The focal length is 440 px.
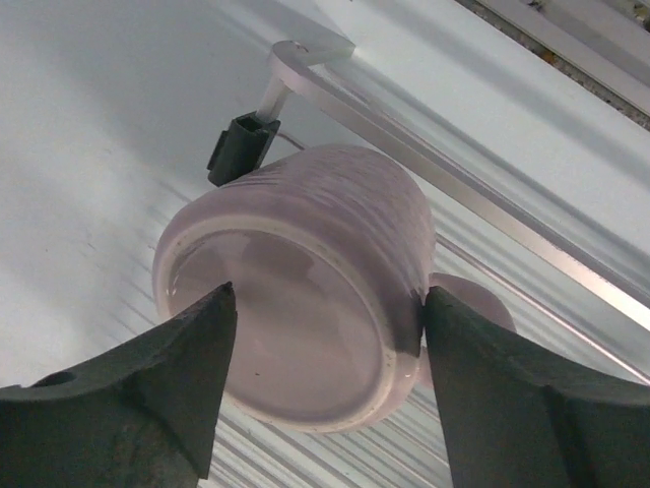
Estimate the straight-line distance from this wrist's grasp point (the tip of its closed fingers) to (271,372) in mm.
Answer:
34

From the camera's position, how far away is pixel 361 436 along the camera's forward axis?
1.124 feet

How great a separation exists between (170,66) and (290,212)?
0.20 metres

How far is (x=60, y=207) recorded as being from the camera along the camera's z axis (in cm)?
35.2

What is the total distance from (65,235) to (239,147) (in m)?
0.25

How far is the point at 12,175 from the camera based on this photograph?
0.36 meters

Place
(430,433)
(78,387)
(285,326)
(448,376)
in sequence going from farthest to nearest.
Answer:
1. (430,433)
2. (285,326)
3. (448,376)
4. (78,387)

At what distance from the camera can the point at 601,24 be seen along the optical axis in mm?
191

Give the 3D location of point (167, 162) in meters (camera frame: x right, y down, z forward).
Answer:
(-0.107, -0.056, 0.299)

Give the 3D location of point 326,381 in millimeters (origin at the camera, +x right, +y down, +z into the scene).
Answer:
(1, 45, 144)

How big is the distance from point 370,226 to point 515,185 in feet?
0.45

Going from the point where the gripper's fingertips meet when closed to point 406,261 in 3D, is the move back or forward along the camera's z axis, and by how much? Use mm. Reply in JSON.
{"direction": "back", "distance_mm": 18}

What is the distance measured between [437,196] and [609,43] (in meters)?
0.10

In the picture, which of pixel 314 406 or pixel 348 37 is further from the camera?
pixel 348 37

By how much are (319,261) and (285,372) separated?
48mm

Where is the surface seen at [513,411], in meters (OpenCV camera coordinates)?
(0.033, 0.029, 0.075)

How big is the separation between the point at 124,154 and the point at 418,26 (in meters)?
0.21

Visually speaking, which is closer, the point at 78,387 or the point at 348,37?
the point at 78,387

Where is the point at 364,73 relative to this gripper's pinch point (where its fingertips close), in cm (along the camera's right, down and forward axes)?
(2.0, -10.8, 8.4)

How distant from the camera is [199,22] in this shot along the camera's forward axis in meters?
0.25

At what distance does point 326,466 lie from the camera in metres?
0.37

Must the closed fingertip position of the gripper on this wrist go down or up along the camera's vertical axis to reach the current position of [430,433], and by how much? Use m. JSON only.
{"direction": "down", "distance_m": 0.122}

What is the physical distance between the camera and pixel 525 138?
0.718 ft

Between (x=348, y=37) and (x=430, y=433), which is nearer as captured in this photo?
(x=348, y=37)

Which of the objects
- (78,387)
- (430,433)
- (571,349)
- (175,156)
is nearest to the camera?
(78,387)

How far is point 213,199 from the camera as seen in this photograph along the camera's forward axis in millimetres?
132

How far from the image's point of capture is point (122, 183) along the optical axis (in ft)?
1.05
